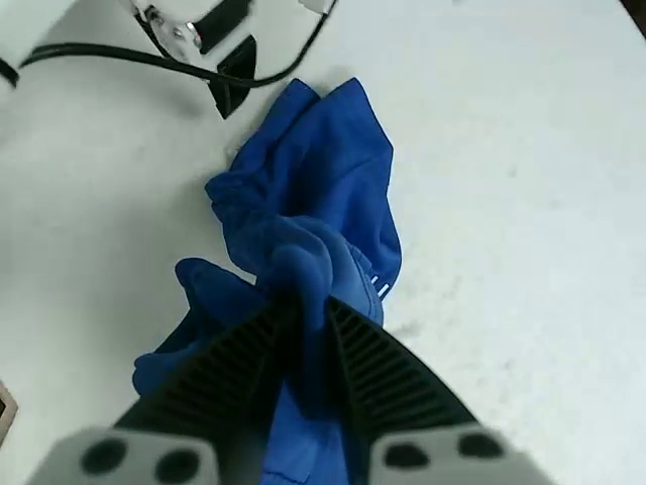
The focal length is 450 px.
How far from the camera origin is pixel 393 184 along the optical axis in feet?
1.03

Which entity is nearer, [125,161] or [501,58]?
[125,161]

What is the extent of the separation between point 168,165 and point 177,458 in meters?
0.25

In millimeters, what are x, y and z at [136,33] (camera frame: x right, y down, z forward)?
(-128, -136, 297)

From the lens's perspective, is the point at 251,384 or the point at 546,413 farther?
the point at 546,413

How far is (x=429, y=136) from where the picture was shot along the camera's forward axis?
1.052 ft

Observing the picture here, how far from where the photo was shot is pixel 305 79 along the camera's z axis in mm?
311

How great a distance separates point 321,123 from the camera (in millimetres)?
279

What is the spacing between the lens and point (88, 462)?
0.07m

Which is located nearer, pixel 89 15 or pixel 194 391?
pixel 194 391

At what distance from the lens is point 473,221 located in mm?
320

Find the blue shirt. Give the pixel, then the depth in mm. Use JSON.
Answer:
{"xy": [323, 192], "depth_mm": 260}

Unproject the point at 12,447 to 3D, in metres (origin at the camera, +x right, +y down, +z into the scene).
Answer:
(-0.190, 0.121, 0.267)

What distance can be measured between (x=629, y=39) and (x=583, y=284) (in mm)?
195

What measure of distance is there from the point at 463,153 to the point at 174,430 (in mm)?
287

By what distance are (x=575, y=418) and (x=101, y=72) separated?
394 millimetres

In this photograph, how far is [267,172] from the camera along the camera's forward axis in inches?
10.89

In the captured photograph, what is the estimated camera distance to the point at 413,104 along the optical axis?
321 mm
